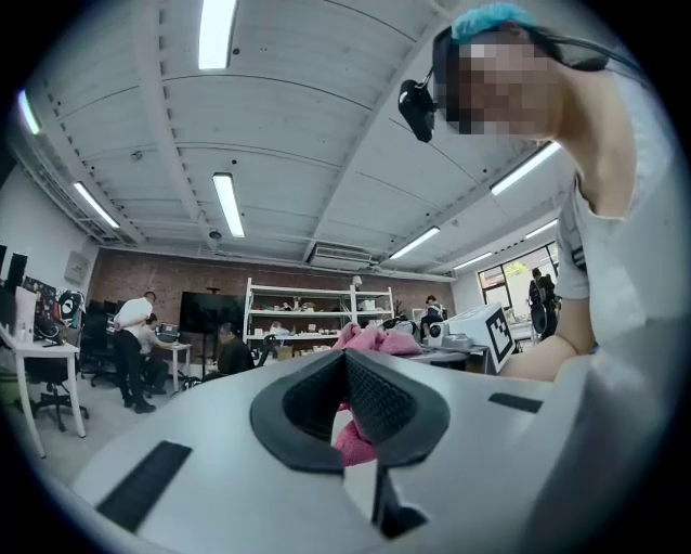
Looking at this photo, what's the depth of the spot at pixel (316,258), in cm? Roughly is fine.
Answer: Depth: 359 cm.
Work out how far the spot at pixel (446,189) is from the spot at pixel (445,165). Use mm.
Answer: I get 484 mm.
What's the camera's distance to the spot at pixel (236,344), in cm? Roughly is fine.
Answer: I'd estimate 175 cm.
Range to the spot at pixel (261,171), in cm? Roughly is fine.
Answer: It's about 172 cm away.
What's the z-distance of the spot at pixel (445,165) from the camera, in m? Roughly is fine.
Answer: That's 1.70 m.
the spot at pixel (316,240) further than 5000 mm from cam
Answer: No.
